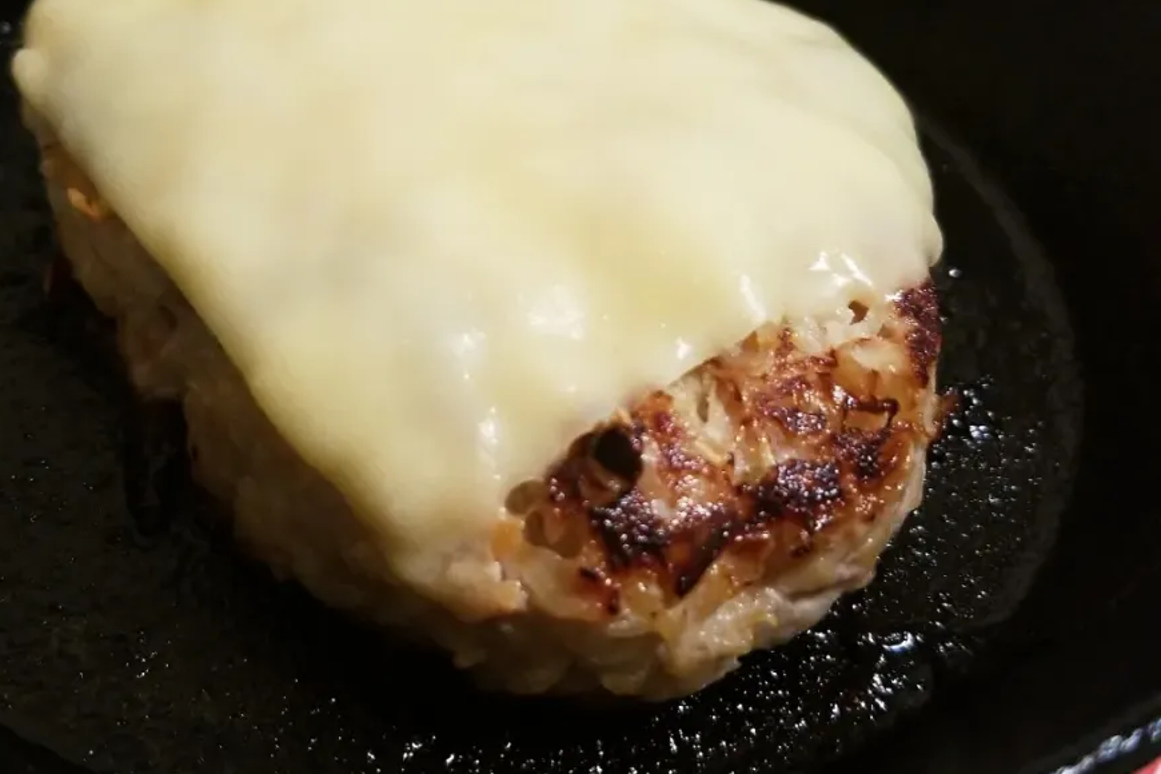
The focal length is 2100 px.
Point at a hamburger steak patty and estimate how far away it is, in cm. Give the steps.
Pixel: (607, 511)
Endpoints: (127, 364), (881, 545)
Span in pixels = sqrt((881 - 127)^2 + (545 - 364)^2) = 775 px
Actual span ≈ 9.1 cm
Distance = focal length * actual span / span in pixels = 2100 * 9.1 / 775 = 24.7 cm
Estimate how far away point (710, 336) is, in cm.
24.6
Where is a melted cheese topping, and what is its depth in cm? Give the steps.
Pixel: (462, 164)
Endpoints: (15, 71), (929, 258)
Span in pixels = sqrt((929 - 15)^2 + (258 - 71)^2) = 933 px
Actual span ≈ 11.5 cm
Distance = focal length * actual span / span in pixels = 2100 * 11.5 / 933 = 25.9 cm
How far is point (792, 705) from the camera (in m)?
0.263
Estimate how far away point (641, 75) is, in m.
0.270
